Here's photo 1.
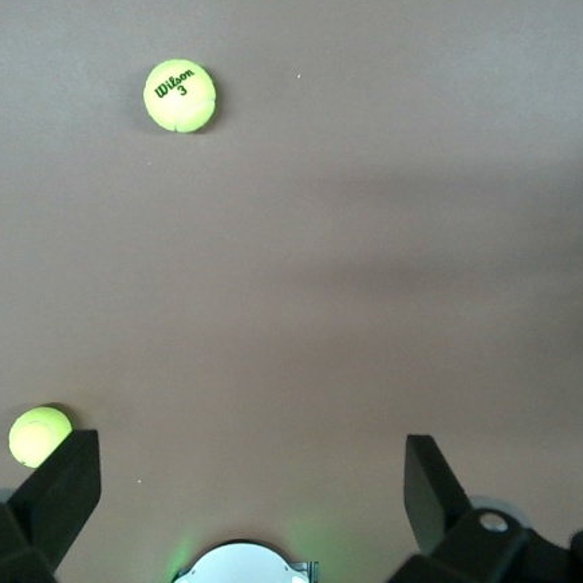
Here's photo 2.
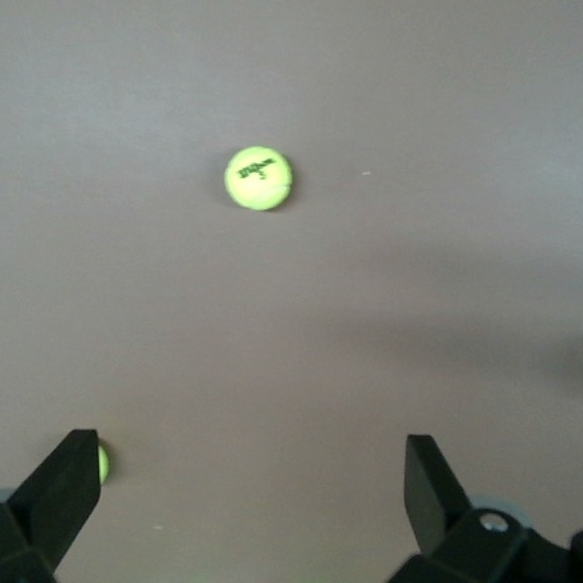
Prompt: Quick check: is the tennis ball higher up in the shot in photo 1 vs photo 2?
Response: yes

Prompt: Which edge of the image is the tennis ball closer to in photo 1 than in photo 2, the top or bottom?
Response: top

